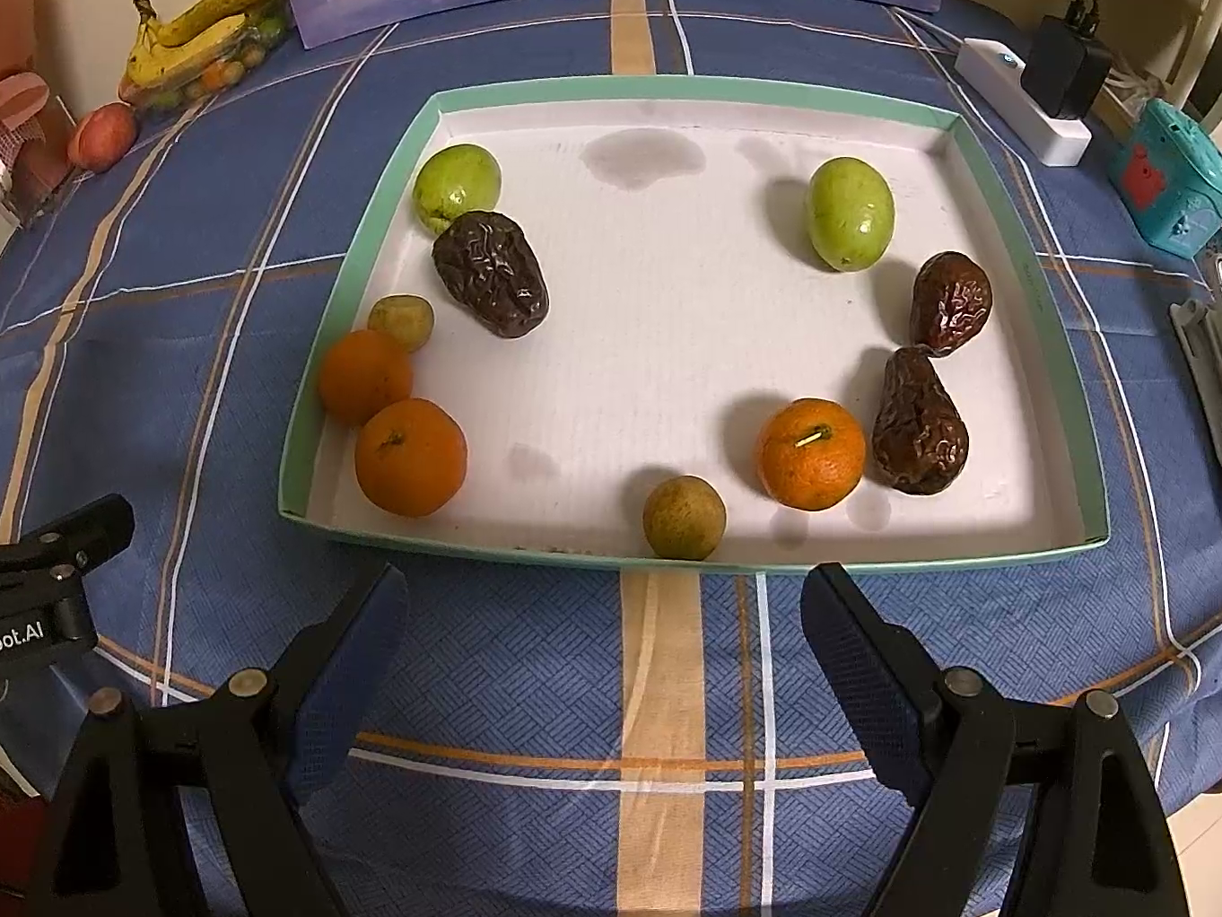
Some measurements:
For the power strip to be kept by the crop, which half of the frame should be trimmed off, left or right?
Left.

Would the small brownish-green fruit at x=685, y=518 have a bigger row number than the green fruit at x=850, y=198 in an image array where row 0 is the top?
Yes.

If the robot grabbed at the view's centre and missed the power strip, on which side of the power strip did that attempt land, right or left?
Left.

